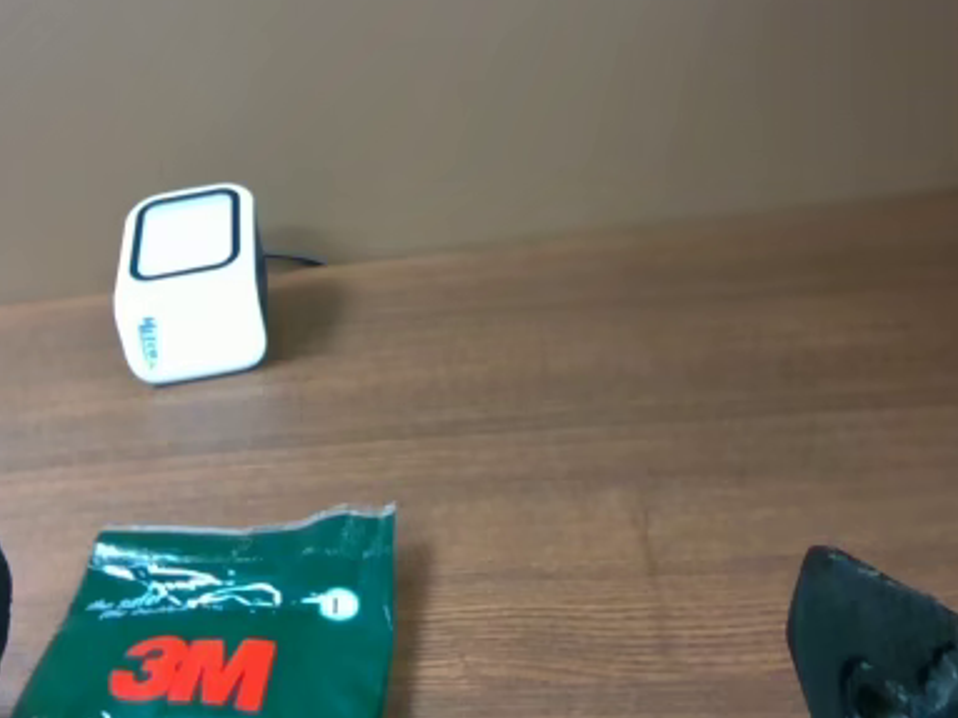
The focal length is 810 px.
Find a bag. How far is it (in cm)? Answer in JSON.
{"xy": [221, 641], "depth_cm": 30.4}
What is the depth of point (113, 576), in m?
0.34
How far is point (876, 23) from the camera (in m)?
0.55
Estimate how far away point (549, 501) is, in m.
0.37
